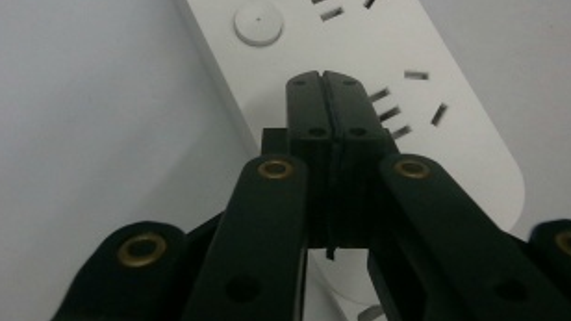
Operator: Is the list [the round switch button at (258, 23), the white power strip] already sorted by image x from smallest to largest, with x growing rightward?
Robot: yes
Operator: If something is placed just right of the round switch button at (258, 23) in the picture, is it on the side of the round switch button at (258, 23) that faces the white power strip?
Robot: yes
